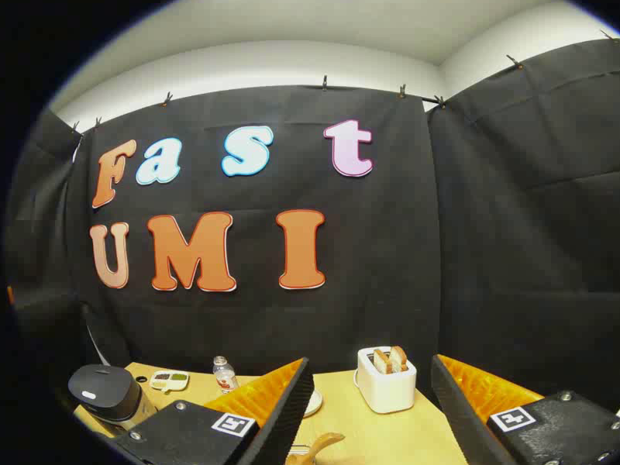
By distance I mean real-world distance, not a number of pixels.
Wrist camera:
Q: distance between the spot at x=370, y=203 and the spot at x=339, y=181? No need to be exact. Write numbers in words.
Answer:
fifteen centimetres
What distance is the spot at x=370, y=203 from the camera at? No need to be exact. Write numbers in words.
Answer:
eighty-nine centimetres
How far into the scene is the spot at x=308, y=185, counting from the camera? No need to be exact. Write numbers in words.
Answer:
eighty-nine centimetres
